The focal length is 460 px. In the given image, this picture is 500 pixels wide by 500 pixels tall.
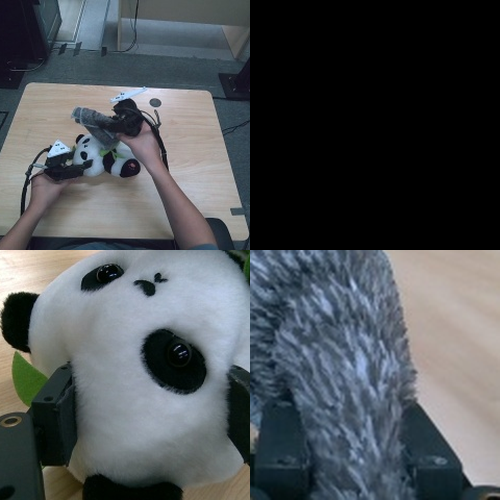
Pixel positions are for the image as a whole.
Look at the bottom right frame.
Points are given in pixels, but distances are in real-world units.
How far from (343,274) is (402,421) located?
0.111 ft

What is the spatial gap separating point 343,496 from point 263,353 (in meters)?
0.043

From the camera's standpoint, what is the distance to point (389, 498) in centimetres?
7.6

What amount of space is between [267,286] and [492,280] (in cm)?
31.1

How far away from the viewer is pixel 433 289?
0.383m

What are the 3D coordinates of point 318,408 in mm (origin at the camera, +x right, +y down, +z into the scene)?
(-11, 6, 85)

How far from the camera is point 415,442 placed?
3.35 inches

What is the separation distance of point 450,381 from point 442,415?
0.028 m

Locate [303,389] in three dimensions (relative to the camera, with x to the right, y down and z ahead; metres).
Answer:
(-0.014, 0.003, 0.088)

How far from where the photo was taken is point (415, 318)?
14.39 inches

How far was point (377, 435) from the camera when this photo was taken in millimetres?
82

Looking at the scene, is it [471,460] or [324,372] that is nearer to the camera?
[324,372]

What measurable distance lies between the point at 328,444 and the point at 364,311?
2.9 centimetres

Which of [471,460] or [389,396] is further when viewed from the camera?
[471,460]

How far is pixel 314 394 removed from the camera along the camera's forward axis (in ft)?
0.284

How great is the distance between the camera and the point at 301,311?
0.309 ft

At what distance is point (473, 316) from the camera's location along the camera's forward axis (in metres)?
0.362

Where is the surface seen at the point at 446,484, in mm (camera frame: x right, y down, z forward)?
(12, 18, 79)

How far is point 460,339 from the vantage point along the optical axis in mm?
350
